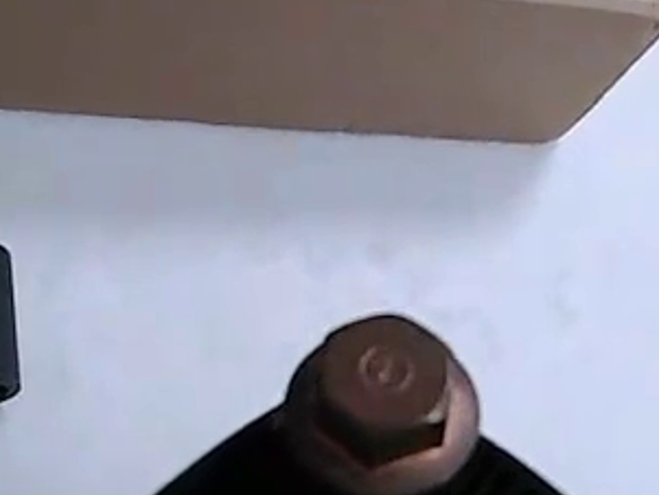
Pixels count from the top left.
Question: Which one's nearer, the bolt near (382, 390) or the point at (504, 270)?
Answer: The bolt near (382, 390) is closest.

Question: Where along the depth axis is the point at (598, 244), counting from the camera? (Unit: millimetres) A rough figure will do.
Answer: Somewhere near 316 millimeters.

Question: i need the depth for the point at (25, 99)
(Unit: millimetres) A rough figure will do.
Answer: Close to 272 millimeters.

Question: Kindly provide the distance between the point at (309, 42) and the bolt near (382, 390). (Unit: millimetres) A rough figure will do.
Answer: The distance is about 168 millimeters.

